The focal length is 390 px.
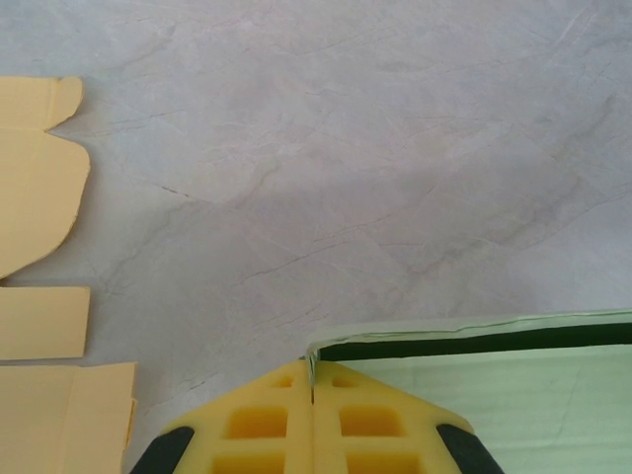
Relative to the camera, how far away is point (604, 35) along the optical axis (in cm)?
34.1

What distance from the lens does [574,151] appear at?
0.28 m

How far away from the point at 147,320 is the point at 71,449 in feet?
0.21

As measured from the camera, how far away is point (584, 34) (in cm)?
33.9

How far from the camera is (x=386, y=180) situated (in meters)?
0.26

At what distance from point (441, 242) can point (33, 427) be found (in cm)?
23.8

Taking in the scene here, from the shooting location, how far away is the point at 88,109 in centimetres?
25.3

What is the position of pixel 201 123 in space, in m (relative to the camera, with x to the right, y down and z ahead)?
(-0.072, -0.076, 0.258)

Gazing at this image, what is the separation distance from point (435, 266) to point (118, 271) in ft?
0.61

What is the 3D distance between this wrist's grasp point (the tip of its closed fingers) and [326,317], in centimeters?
12.5

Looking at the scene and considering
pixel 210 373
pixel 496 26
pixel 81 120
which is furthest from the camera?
pixel 496 26

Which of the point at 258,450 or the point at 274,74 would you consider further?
the point at 274,74

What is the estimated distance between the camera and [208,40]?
0.29 meters

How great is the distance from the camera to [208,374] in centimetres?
19.9

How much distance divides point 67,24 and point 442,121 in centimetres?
28.2

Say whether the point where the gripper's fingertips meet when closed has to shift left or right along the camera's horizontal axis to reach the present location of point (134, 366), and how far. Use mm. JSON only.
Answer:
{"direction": "left", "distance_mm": 80}

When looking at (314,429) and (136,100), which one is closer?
(314,429)

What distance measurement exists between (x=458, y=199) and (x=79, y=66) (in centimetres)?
27.4

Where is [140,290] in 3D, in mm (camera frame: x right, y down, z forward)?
(-93, 29, 211)

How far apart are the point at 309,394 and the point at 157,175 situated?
20.3 cm

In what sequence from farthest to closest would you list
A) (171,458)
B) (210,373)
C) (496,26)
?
(496,26), (210,373), (171,458)

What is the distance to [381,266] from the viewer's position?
0.23 meters

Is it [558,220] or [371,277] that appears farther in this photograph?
[558,220]

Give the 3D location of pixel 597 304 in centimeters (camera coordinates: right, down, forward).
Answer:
(17.9, 4.1, 23.8)

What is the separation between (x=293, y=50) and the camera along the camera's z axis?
293 millimetres

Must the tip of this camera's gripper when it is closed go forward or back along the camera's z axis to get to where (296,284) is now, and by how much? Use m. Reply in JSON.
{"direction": "forward", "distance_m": 0.129}

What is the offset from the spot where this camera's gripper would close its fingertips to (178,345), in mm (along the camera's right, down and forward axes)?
(-70, 21, 110)
